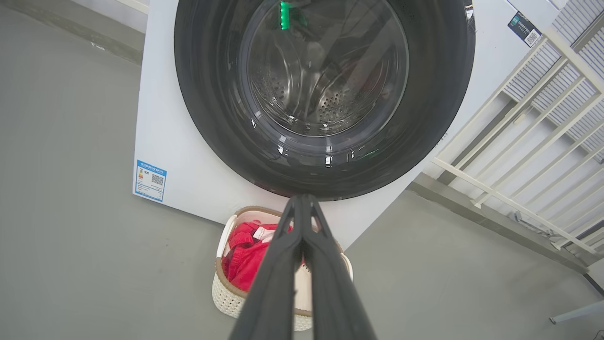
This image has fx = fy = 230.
Out of the white railing at pixel (518,142) and point (248,240), which is closer in?
point (248,240)
Tell me the distance from the camera to point (242,154). (in m) Round it. Just the number.
0.48
How far from the camera would you say point (509,201) is? (in m) Round it. Just the number.
1.62
Which sits further from the lens, point (526,159) or point (322,68)?
point (526,159)
Where along the depth axis is point (141,256), counting from the camera? (in m) Round it. Just the number.
0.48
Please report the distance between the lens and point (480,199). (in m) Round it. Just the number.
1.61
